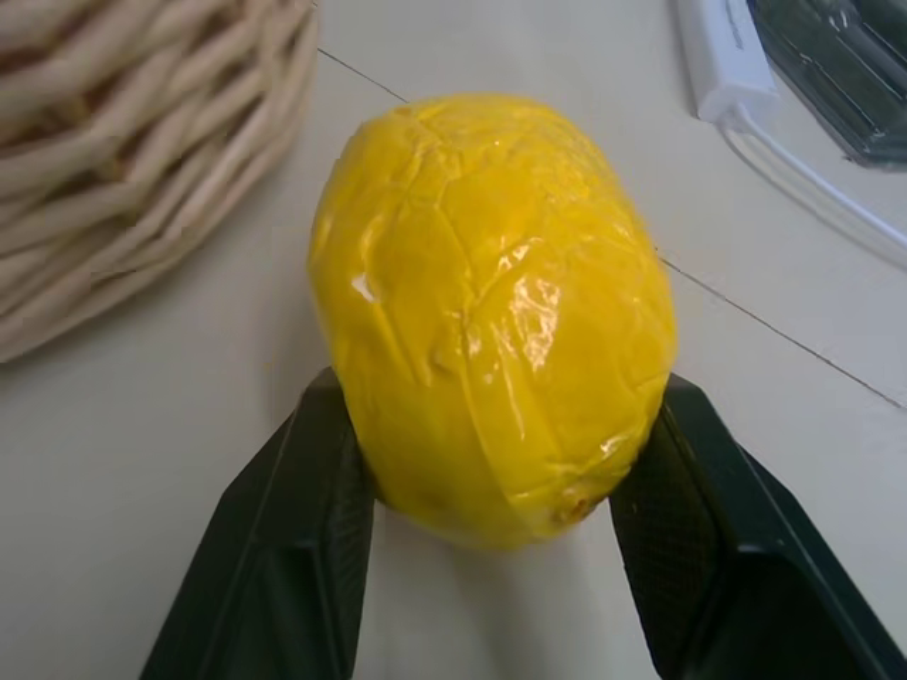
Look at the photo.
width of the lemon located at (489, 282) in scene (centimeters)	5
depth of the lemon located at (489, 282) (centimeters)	6
